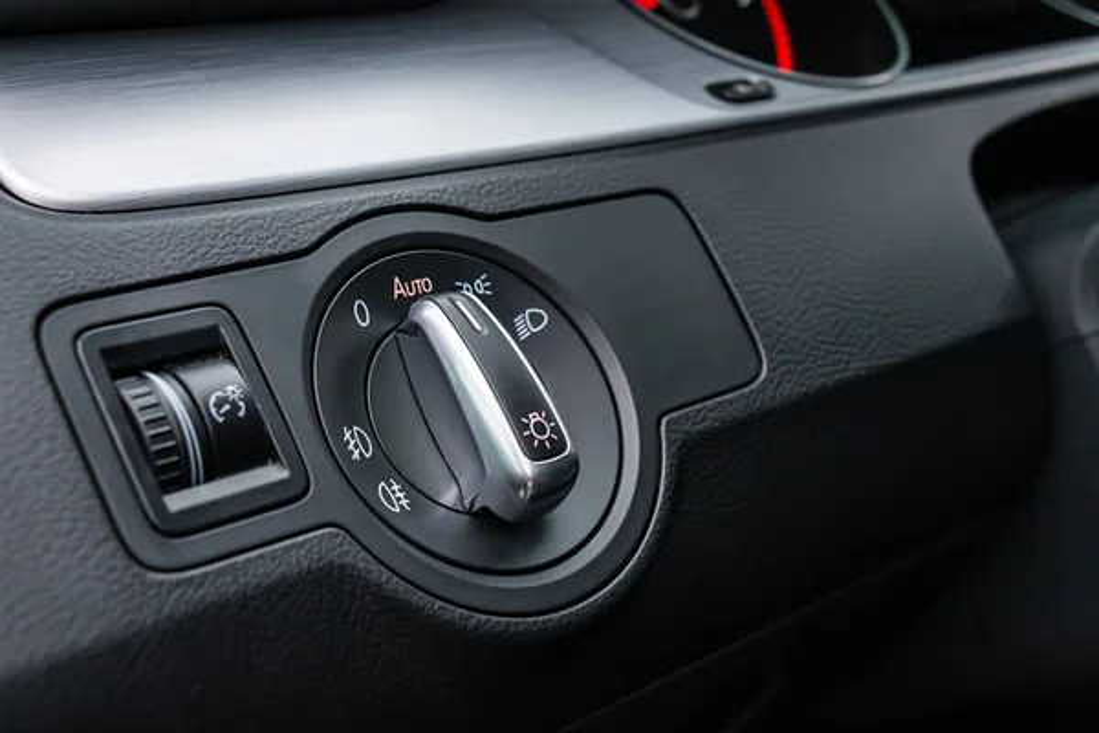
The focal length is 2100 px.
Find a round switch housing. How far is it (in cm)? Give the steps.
Position in the image: (414, 431)
Edges: (348, 281), (579, 545)
Apparent size = sqrt((579 - 348)^2 + (545 - 281)^2) = 351 px
Actual size: about 6.7 cm
Distance = focal length * actual size / apparent size = 2100 * 6.7 / 351 = 40.1 cm
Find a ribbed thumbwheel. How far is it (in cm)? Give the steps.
Position in the image: (158, 433)
Edges: (132, 378), (184, 488)
Apparent size = sqrt((184 - 132)^2 + (488 - 378)^2) = 122 px
Actual size: about 2.1 cm
Distance = focal length * actual size / apparent size = 2100 * 2.1 / 122 = 36.1 cm
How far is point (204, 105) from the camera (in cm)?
43.1
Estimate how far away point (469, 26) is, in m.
0.515
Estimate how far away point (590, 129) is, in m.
0.467
